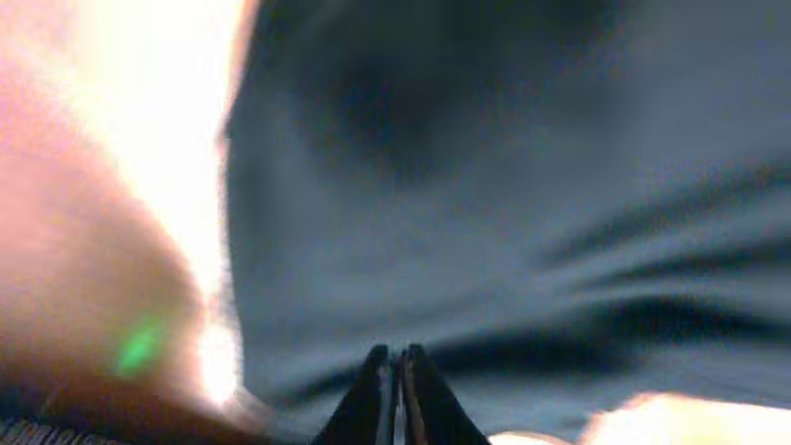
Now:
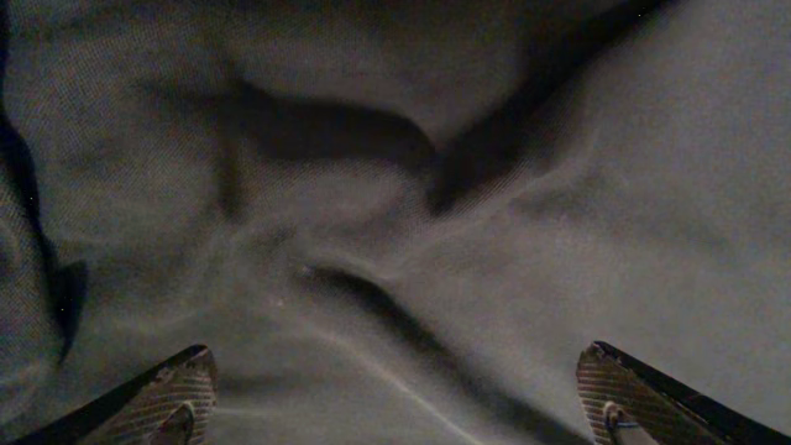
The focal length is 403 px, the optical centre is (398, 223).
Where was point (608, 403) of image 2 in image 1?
on the gripper
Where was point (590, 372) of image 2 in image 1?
on the gripper
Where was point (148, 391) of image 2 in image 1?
on the gripper
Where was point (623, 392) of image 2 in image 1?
on the gripper
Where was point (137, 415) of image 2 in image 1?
on the gripper
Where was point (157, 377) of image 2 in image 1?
on the gripper
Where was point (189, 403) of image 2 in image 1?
on the gripper
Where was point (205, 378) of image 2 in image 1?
on the gripper
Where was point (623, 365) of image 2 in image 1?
on the gripper
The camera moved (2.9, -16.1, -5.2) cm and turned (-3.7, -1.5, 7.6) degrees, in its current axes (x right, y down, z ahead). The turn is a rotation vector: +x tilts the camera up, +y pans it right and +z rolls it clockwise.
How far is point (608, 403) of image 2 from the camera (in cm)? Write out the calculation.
Same point in image 1: it moves with the camera, so can't triangulate
Depth by eye ≈ 8.2 cm
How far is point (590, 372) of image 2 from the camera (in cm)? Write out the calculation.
Same point in image 1: it moves with the camera, so can't triangulate
Depth by eye ≈ 9.1 cm
